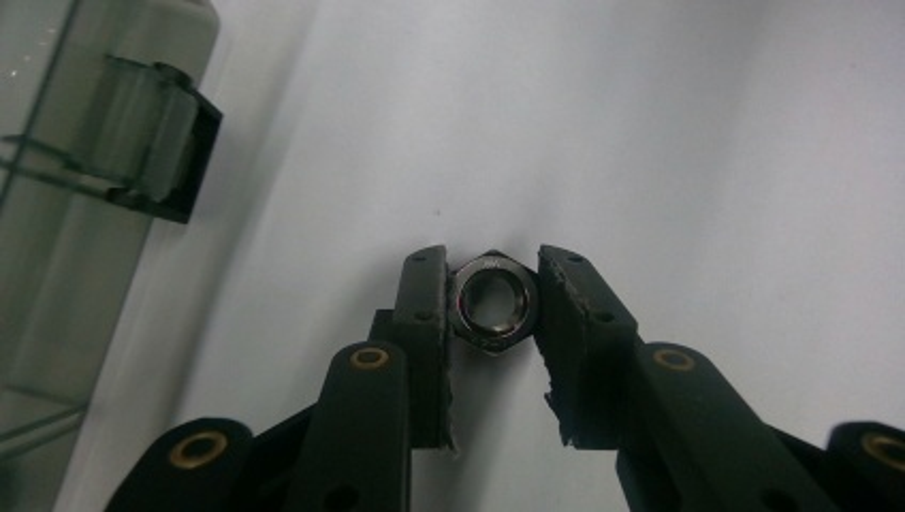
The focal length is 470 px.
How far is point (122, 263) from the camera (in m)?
0.105
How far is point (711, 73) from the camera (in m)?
0.127
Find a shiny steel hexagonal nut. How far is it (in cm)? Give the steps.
Location: (494, 301)
Endpoints: (486, 350), (501, 255)
Apparent size = √((501 - 486)² + (350 - 255)²) = 96 px
Real size ≈ 1.8 cm
Depth = focal length · real size / apparent size = 470 · 1.8 / 96 = 8.8 cm
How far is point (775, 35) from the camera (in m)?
0.130
